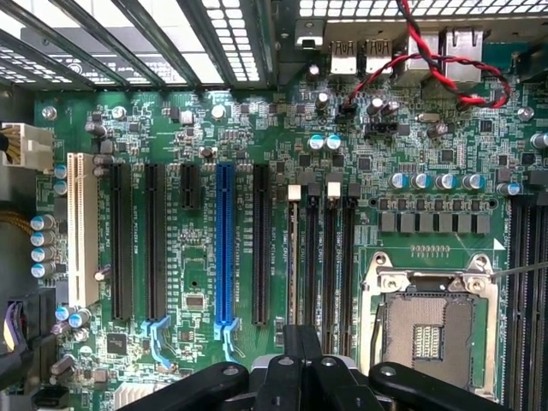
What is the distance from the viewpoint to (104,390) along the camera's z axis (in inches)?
7.98

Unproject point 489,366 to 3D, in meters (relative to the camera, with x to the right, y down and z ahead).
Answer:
(0.123, 0.090, 0.190)

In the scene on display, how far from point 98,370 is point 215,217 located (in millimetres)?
118

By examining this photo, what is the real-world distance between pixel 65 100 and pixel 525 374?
0.309 metres

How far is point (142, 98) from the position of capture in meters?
0.195

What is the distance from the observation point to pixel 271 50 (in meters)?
0.147

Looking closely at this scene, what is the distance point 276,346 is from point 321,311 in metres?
0.034

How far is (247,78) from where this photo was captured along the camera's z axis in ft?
0.578

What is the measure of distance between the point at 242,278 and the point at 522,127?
17.9 cm

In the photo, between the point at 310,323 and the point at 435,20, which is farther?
the point at 310,323

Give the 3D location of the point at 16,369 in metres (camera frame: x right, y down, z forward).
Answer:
(-0.112, 0.070, 0.146)

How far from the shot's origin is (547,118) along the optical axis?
18.5cm

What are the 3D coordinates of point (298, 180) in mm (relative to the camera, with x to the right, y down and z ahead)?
(14, -16, 190)

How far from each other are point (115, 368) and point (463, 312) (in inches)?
8.18

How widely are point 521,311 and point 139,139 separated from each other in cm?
23.7

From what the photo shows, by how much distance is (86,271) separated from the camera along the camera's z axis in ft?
0.612

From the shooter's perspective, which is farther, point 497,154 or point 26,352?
point 497,154

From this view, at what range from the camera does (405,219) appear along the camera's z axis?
185 mm

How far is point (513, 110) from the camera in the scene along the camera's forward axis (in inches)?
7.30

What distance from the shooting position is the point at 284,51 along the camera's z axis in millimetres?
179

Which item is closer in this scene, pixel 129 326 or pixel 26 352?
pixel 26 352
